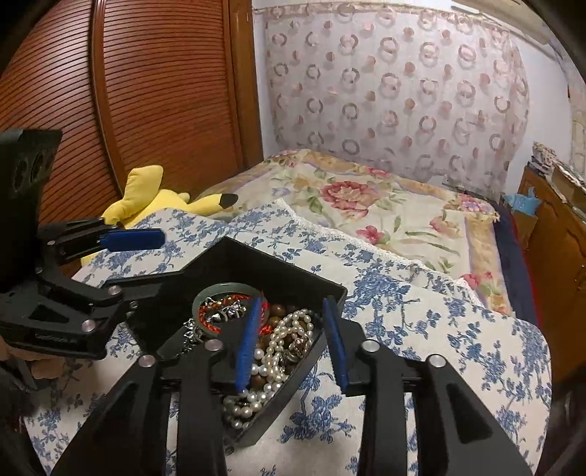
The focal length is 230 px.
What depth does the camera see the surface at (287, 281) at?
0.186m.
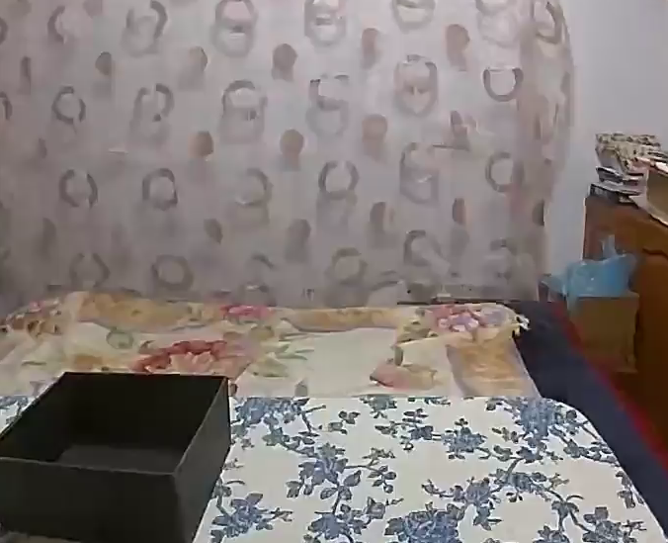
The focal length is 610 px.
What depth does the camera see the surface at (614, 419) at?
1.014m.
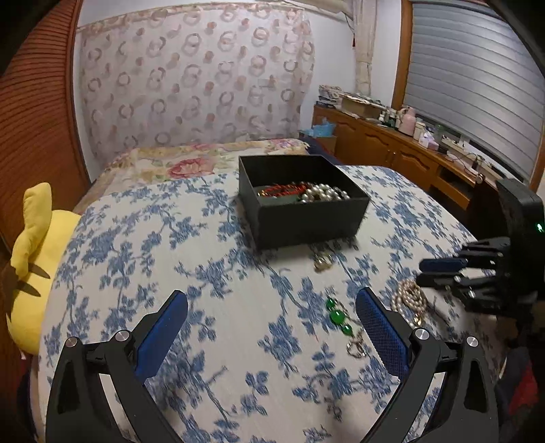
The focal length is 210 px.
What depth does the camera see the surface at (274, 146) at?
1.297m.
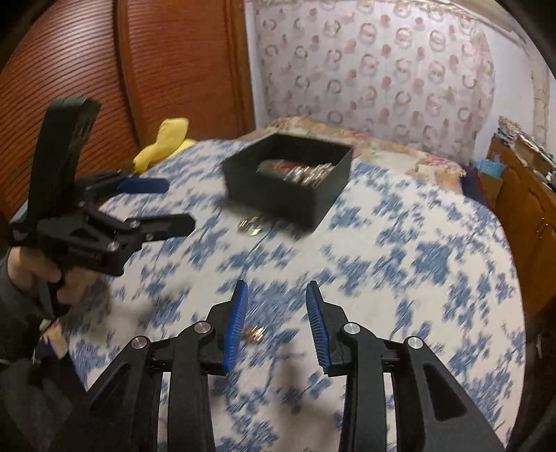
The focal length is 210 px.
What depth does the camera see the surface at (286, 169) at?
0.309m.
